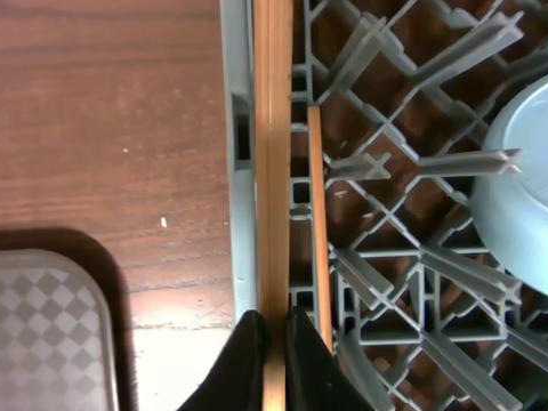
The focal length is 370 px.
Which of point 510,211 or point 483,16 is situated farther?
point 483,16

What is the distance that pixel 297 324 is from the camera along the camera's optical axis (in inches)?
3.20

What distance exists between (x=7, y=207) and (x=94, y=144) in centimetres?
7.2

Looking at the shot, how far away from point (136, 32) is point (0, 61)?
91 mm

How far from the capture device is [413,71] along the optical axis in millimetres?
222

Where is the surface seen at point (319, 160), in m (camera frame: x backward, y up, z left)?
(-0.209, 0.025, -0.025)

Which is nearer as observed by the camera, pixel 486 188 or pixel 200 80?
pixel 486 188

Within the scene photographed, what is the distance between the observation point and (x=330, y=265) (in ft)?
0.739

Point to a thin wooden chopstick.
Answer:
(273, 160)

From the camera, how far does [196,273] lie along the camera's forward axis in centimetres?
24.3

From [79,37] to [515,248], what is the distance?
0.275 m

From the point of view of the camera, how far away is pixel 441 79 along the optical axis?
0.210m

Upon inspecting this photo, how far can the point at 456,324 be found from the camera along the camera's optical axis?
0.774 feet

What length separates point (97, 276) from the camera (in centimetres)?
24.2

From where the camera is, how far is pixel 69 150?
236 mm

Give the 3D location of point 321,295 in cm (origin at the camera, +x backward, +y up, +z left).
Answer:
(-21.7, -5.2, -2.7)

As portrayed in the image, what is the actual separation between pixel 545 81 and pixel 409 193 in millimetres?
90

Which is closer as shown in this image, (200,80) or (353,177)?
(353,177)
